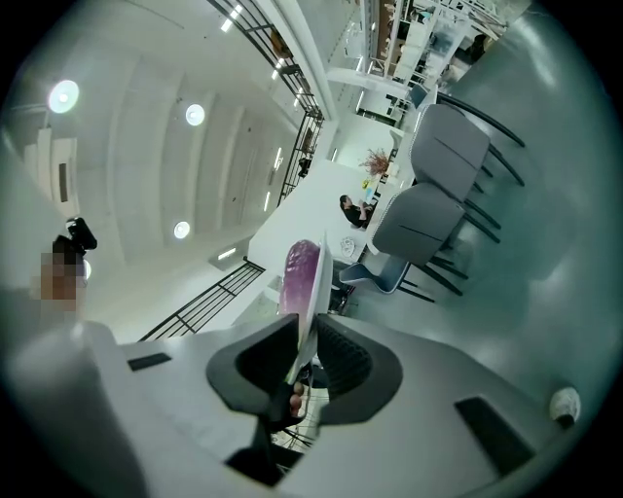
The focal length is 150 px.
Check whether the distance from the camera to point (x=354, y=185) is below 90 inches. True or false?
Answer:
False.
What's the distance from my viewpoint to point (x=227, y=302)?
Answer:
About 3797 millimeters.
